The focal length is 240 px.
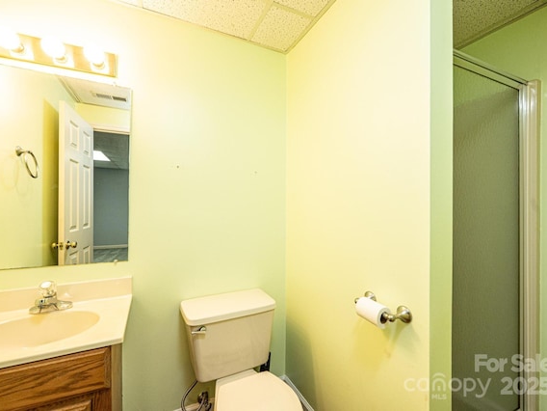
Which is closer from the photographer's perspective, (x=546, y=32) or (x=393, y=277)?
(x=393, y=277)

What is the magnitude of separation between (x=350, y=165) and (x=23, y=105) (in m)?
1.61

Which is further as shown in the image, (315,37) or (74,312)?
(315,37)

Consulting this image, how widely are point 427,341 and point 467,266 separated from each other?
61 cm

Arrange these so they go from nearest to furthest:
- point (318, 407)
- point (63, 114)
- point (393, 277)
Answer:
point (393, 277)
point (63, 114)
point (318, 407)

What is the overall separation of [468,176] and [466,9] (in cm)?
91

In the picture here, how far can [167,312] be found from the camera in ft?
4.45

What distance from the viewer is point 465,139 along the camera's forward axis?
4.02 feet

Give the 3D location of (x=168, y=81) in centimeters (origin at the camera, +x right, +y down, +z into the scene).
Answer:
(-61, -72, 135)

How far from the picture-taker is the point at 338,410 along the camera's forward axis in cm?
124

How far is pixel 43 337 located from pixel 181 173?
0.99 metres

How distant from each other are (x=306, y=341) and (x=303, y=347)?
0.22 feet

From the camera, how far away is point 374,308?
0.94m

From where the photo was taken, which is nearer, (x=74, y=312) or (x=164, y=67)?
(x=74, y=312)

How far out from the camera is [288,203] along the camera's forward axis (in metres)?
1.69

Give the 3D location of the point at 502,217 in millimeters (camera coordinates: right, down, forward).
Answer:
(1260, 67, 1352)

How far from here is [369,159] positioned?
109 centimetres

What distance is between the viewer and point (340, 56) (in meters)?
1.25

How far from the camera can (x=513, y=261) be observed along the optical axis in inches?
54.6

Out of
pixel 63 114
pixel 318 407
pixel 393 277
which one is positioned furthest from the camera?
pixel 318 407

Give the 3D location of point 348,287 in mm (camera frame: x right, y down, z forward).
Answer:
(369, 411, 1193)

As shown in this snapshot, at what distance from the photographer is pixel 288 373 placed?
167 centimetres

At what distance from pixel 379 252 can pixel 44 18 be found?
194 cm
